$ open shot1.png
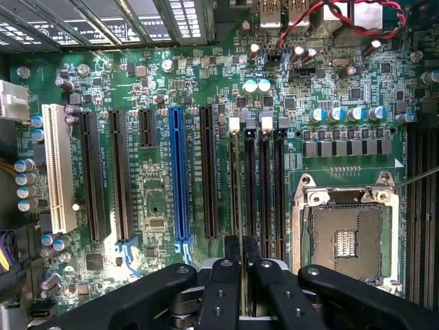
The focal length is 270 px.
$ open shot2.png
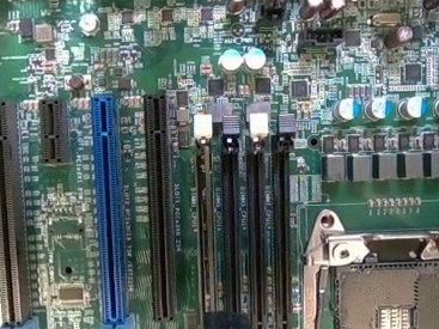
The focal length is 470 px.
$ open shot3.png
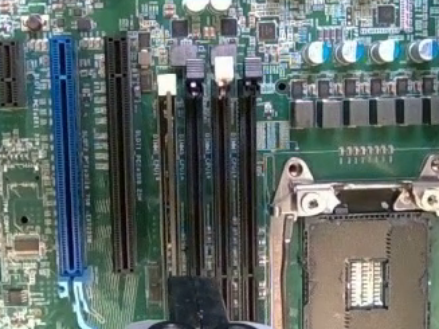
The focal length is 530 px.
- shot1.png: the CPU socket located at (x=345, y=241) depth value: 7.6 inches
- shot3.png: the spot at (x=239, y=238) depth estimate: 8.4 inches
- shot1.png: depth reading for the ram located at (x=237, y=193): 7.2 inches
